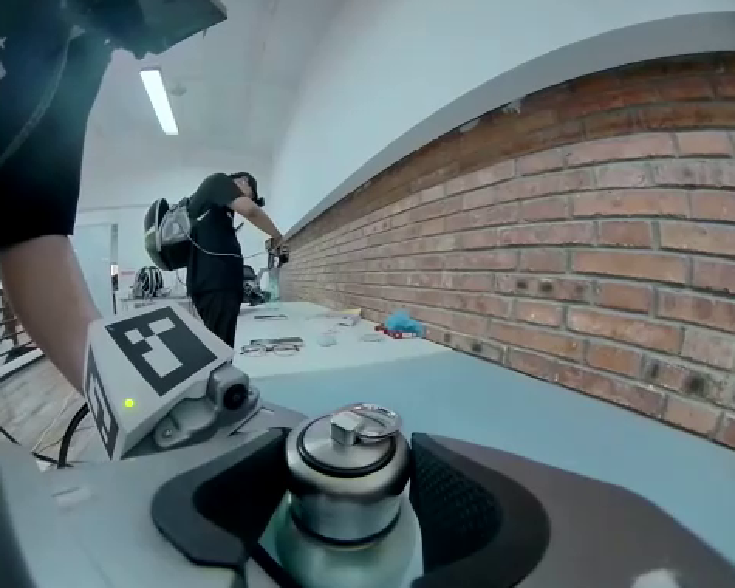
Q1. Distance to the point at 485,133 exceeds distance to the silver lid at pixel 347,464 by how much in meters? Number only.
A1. 0.504

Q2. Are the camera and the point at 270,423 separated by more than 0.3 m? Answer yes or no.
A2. no

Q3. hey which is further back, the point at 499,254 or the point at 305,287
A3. point at 305,287

